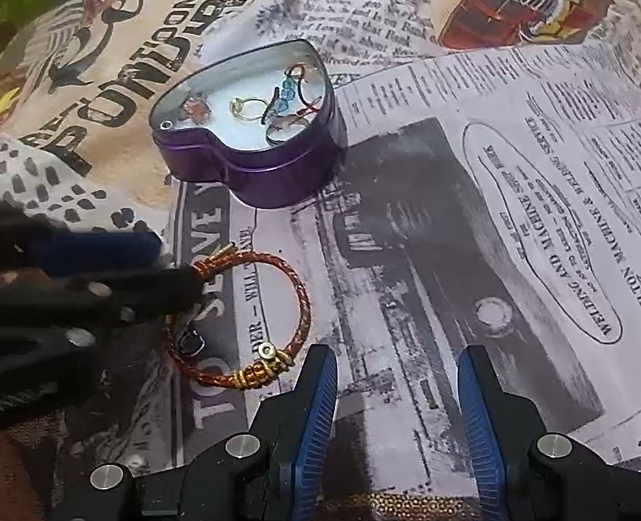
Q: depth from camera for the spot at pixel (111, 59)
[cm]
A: Around 30 cm
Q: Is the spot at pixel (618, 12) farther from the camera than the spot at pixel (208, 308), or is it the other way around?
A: The spot at pixel (618, 12)
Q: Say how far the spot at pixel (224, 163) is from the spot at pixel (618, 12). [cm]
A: Around 39 cm
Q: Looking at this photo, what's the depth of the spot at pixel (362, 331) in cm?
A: Around 16 cm
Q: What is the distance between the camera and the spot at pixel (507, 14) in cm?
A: Around 28 cm
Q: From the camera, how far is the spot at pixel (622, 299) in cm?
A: Around 15 cm
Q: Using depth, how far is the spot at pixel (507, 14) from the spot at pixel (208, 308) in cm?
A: Around 29 cm
